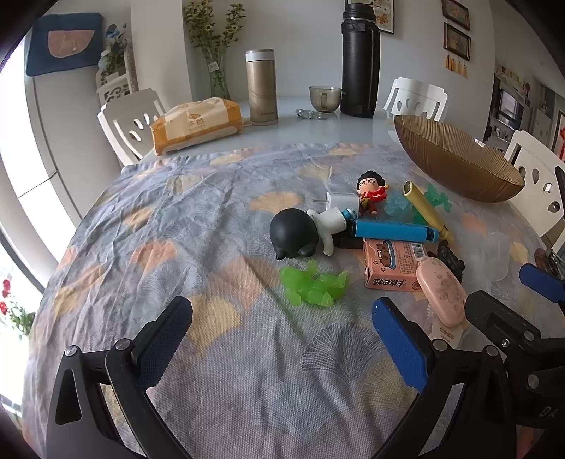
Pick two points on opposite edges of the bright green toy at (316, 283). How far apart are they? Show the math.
True span ≈ 4.6 cm
Edges: (280, 282), (347, 284)
Span in the image = sqrt((347 - 280)^2 + (284 - 282)^2) = 67 px
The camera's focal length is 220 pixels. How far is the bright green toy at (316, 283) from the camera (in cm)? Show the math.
Depth = focal length * true span / span in the image = 220 * 4.6 / 67 = 15.1 cm
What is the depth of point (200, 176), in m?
0.286
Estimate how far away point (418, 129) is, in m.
0.337
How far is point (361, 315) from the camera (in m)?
0.138
